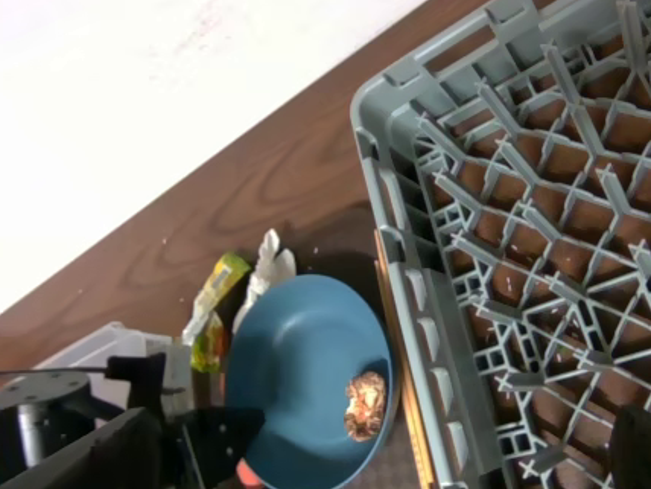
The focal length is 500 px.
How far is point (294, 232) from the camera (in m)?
0.573
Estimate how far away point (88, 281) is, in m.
0.798
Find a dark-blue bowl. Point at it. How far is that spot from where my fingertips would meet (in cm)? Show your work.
Where the fingertips would meet: pixel (386, 448), depth ≈ 9.5 cm
Dark-blue bowl: pixel (309, 338), depth ≈ 52.2 cm
Forward = object depth − fingertip depth = 52.2 − 9.5 = 42.7 cm
Right of the fingertips ≈ -8.2 cm
Down from the fingertips ≈ 4.1 cm
Straight-line distance = √(forward² + right² + down²) = √(42.7² + (-8.2)² + 4.1²) = 43.7 cm
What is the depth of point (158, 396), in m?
0.416
